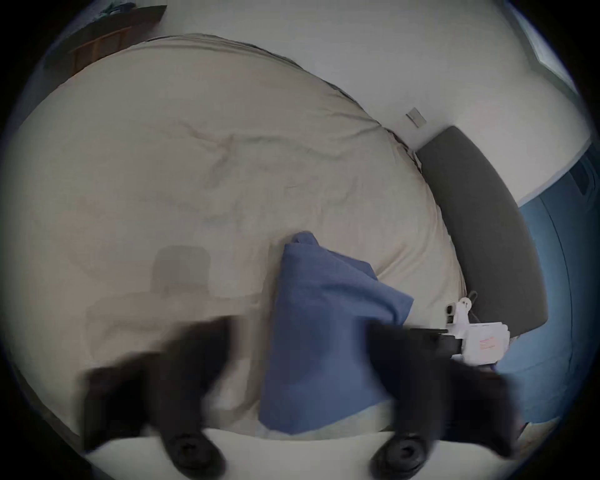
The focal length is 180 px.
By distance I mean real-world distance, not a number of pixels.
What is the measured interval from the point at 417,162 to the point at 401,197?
96.5 cm

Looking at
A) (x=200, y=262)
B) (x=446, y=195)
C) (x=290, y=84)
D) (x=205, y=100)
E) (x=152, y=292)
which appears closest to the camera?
(x=152, y=292)

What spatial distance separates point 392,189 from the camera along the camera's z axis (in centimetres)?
47.5

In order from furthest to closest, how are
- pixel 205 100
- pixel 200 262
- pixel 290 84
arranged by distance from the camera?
pixel 290 84 > pixel 205 100 > pixel 200 262

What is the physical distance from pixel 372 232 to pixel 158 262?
323 millimetres

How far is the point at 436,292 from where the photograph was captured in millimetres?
404

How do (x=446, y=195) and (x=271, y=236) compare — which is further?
(x=446, y=195)

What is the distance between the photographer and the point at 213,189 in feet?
0.589

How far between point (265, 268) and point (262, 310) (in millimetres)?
42

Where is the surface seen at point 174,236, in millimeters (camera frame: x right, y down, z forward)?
(-117, -4, 139)

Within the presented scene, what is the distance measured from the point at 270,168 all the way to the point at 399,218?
1.142 ft

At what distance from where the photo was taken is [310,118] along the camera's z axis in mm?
390

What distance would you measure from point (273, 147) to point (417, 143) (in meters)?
1.497

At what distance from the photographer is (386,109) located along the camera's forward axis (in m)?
0.944

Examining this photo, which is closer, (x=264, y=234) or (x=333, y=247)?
(x=264, y=234)

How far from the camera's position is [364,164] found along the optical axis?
434mm

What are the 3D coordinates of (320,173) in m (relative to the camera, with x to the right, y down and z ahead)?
(0.036, -0.119, 0.299)

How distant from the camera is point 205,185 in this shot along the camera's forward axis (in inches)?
6.93

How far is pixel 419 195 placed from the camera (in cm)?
66.1

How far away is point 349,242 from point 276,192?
130 millimetres

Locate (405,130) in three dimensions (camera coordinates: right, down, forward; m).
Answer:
(0.819, -0.864, 1.055)

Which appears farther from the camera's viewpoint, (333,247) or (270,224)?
(333,247)

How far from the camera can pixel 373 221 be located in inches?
12.94
